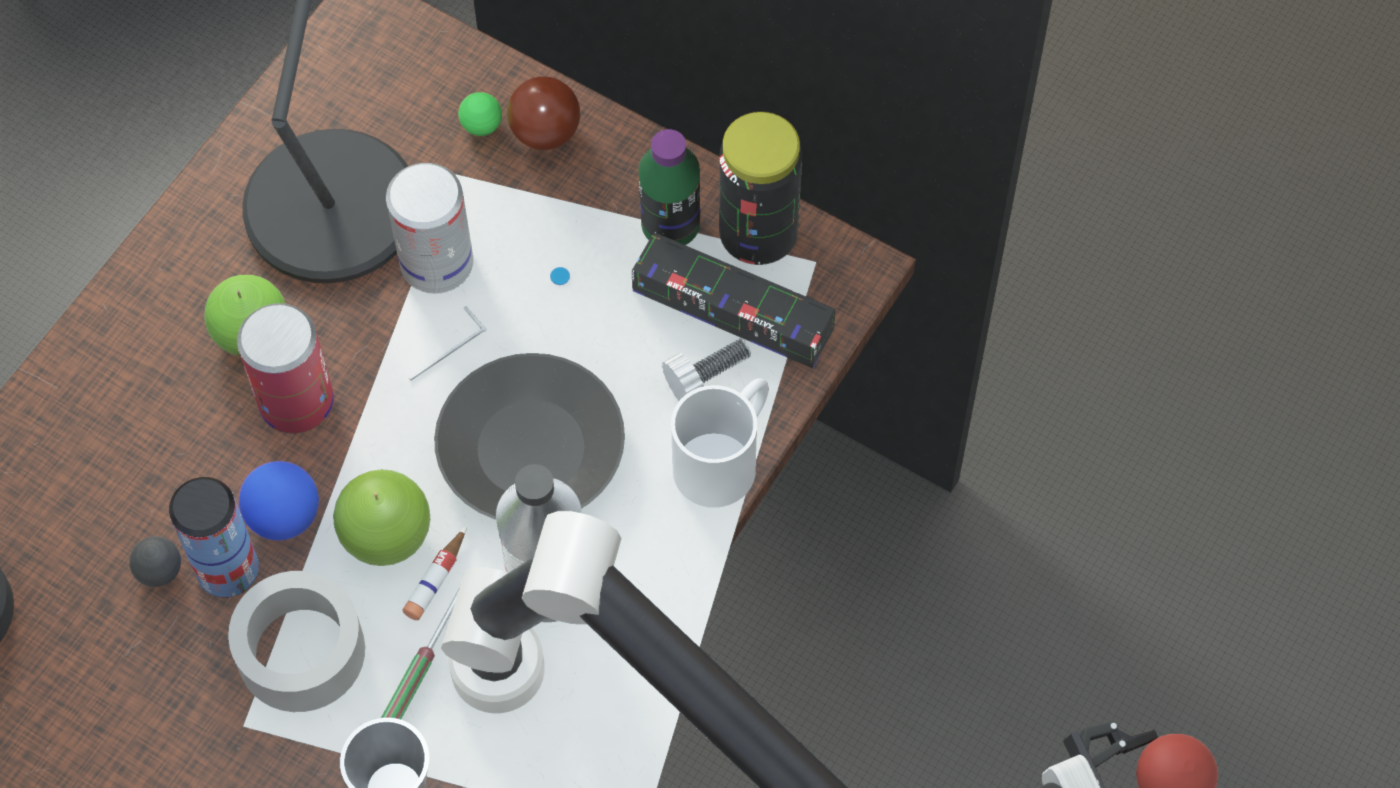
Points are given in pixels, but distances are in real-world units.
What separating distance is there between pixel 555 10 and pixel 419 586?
2.602 ft

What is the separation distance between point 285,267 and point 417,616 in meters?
0.36

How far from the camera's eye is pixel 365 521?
219.3 centimetres

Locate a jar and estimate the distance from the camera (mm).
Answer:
[759, 188], 2263 mm

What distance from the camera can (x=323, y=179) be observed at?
2406mm

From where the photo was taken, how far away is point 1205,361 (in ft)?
10.71

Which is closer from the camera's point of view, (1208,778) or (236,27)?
(1208,778)

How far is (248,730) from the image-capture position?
7.174 feet

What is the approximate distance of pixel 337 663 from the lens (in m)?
2.16

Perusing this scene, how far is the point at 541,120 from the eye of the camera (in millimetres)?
2387

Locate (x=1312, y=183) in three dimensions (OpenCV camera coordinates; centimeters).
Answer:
(77.9, -26.8, 338.1)

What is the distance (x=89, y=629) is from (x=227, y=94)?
1.36 m

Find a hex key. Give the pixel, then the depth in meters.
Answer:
[456, 347], 2.342 meters

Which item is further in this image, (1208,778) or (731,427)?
(731,427)

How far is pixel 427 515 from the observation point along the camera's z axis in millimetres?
2222

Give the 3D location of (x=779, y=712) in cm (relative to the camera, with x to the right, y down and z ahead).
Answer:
(9.2, 36.7, 306.1)

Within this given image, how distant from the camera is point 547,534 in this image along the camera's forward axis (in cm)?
196.1

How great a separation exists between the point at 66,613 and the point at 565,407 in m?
0.46

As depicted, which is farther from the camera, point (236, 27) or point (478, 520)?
point (236, 27)
